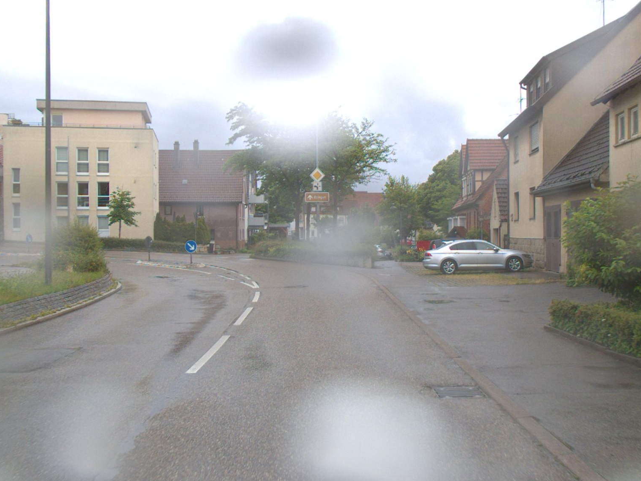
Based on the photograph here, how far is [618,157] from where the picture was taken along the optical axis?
66.1 ft

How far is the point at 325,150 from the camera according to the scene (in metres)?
40.5

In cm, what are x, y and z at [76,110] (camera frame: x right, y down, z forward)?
(-2097, -1061, 5887)

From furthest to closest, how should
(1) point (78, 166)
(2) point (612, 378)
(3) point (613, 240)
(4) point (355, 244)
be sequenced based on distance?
(1) point (78, 166) > (4) point (355, 244) > (3) point (613, 240) > (2) point (612, 378)

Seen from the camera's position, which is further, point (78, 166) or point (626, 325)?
point (78, 166)

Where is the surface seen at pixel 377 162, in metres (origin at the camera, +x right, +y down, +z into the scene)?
(3.22, -4.19, 38.55)

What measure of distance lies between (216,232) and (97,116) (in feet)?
58.6

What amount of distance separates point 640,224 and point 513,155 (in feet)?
90.5

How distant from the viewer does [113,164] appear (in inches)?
2304

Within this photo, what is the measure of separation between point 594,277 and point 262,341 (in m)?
5.02

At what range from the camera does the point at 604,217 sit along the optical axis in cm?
1030

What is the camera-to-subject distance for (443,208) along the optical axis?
71.1m

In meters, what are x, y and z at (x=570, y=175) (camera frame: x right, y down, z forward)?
(9.07, -2.24, 24.80)

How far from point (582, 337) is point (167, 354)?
5760 mm

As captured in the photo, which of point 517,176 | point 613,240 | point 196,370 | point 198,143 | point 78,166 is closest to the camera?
point 196,370

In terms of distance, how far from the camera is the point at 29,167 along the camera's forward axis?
5733 cm

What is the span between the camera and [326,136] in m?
38.9

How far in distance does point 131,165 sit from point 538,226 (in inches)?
1521

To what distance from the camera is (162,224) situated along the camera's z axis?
59665mm

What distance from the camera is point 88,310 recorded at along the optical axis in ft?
49.9

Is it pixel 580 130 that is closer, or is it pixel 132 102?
pixel 580 130

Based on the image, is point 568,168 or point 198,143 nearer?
point 568,168

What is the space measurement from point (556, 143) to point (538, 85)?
562 centimetres
